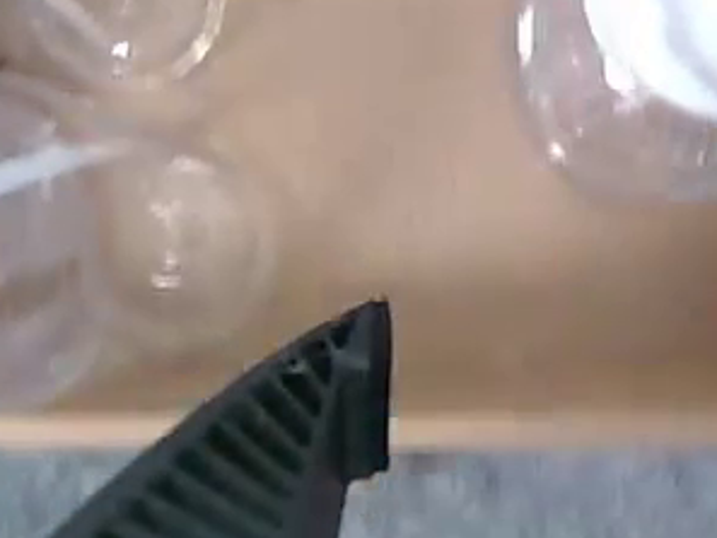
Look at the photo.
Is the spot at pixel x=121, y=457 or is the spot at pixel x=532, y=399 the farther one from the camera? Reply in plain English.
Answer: Farther: the spot at pixel x=121, y=457
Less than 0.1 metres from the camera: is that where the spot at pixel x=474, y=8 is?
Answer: no
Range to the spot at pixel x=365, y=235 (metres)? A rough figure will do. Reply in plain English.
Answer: 0.23 metres, roughly.
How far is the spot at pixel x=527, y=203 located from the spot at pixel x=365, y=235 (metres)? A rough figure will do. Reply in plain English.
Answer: Around 0.04 metres, point to point.
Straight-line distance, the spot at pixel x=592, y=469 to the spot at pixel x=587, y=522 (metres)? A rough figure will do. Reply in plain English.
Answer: approx 0.01 metres
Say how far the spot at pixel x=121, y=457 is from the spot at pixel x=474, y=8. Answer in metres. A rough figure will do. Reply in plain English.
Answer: Estimated: 0.12 metres.
